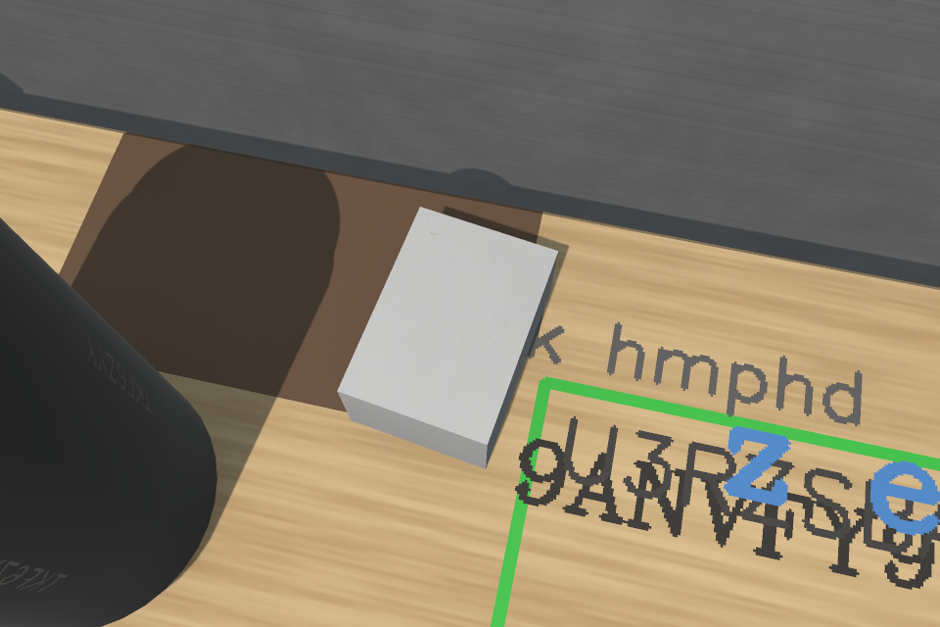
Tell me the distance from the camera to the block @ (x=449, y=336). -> roughly 22.0cm
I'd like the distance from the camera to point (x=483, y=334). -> roughly 22.0cm
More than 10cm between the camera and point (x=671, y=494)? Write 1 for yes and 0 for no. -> 1
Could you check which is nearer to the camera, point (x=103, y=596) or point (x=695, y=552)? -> point (x=103, y=596)
